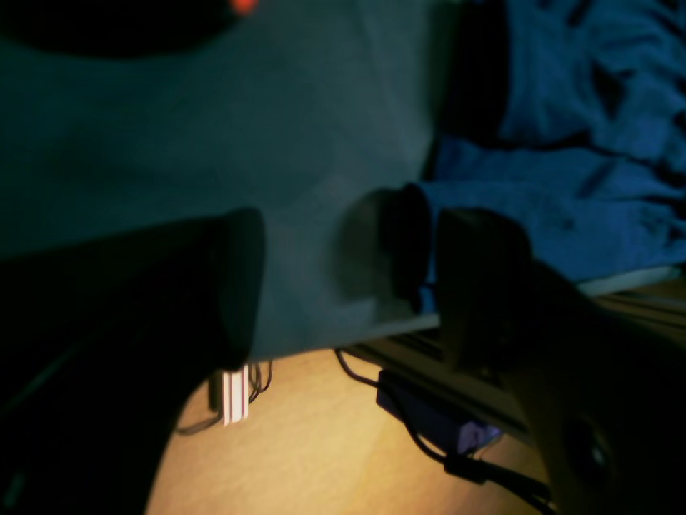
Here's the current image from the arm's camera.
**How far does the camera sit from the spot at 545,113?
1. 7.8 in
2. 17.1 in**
1

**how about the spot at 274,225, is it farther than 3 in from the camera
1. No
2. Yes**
2

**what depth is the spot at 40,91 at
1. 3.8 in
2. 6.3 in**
1

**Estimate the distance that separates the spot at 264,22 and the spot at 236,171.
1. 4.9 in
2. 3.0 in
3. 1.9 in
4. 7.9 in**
3

